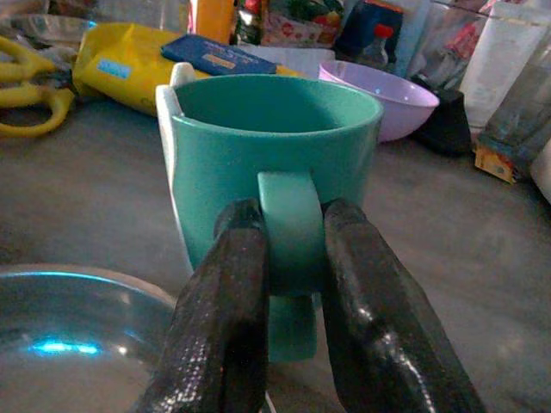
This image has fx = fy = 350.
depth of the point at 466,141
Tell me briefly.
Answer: In this image, the depth of the point at 466,141 is roughly 16.6 inches.
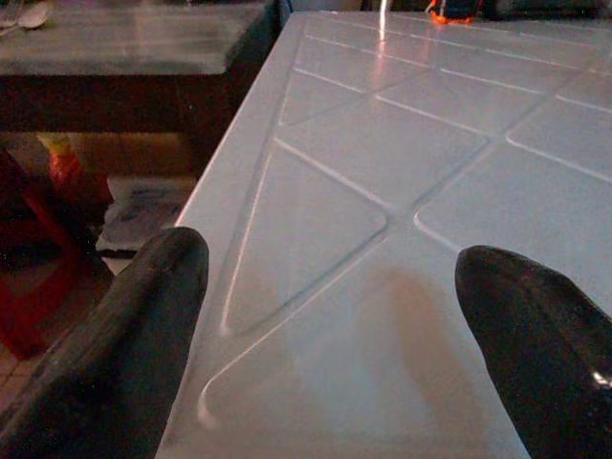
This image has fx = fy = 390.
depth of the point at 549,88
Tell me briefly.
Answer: In this image, the depth of the point at 549,88 is roughly 12.2 inches.
